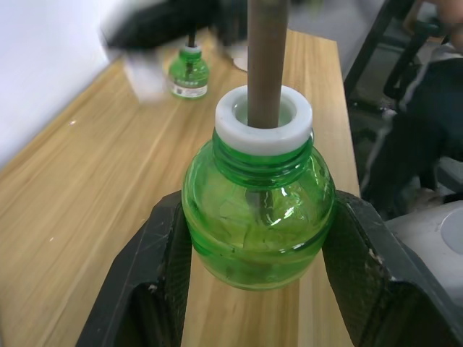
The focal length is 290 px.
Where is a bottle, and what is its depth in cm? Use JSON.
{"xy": [257, 193], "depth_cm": 6.9}
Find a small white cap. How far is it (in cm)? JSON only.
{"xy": [262, 142], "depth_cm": 6.0}
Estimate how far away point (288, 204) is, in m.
0.070
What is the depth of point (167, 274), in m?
0.060
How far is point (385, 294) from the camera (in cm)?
5.7
